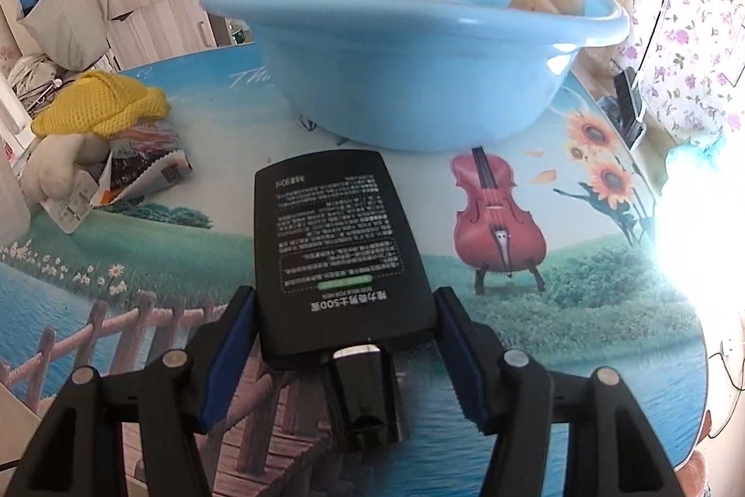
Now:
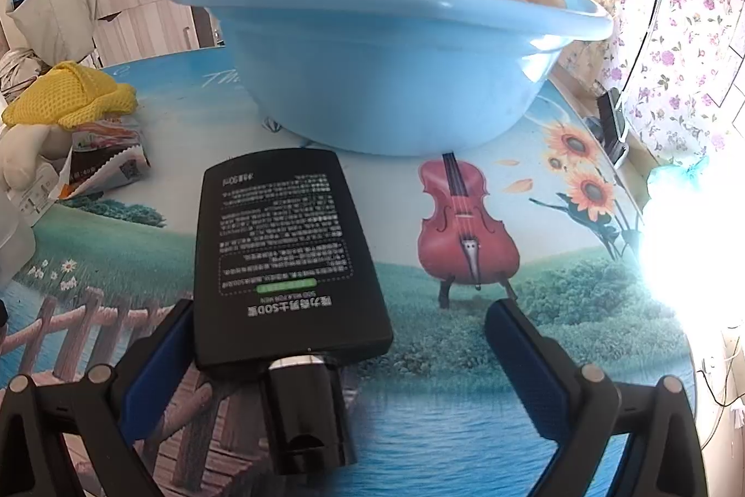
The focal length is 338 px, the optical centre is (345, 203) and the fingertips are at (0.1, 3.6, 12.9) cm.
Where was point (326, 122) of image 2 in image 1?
[363, 122]
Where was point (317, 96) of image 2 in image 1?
[353, 99]
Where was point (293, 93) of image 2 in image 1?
[329, 95]
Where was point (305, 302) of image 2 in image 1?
[363, 297]
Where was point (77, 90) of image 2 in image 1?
[108, 98]
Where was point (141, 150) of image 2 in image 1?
[183, 154]
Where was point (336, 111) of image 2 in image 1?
[371, 112]
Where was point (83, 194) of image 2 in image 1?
[124, 199]
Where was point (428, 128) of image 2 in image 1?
[458, 126]
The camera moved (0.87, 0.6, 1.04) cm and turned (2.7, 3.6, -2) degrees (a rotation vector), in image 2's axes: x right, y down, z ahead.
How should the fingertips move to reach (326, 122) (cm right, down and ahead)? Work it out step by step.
Match in image 1: (363, 122)
Lens distortion: too large to triangulate
Depth ~ 15.1 cm
Right of the camera = (x - centre x) * depth / focal length = (326 - 345) * 15.1 / 338 = -0.8 cm
Down from the camera = (y - centre y) * depth / focal length = (122 - 203) * 15.1 / 338 = -3.6 cm
Offset = (right, down, depth) - fingertips = (-0.8, -3.6, 15.1) - (0.1, 3.6, 12.9) = (-0.9, -7.2, 2.2) cm
Between the fingers? no
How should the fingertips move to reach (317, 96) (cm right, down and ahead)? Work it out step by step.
Match in image 1: (353, 99)
Lens distortion: small
Without the rotation = (353, 99) rotated by (-2.7, -3.6, 2) degrees = (335, 116)
Disparity in y = 116 - 96 = 20 px
Pixels from centre = 116 - 203 = -87 px
Depth = (focal length * move down - pixels from centre * move ahead) / disparity = (338 * 0.6 - (-87) * 1.04) / 20 = (202.8 - (-90.48)) / 20 = 293.28 / 20 = 14.7 cm
Right of the camera = (x - centre x) * depth / focal length = (317 - 345) * 14.7 / 338 = -1.2 cm
Down from the camera = (y - centre y) * depth / focal length = (96 - 203) * 14.7 / 338 = -4.7 cm
Offset = (right, down, depth) - fingertips = (-1.2, -4.7, 14.7) - (0.1, 3.6, 12.9) = (-1.3, -8.3, 1.8) cm
Between the fingers? no
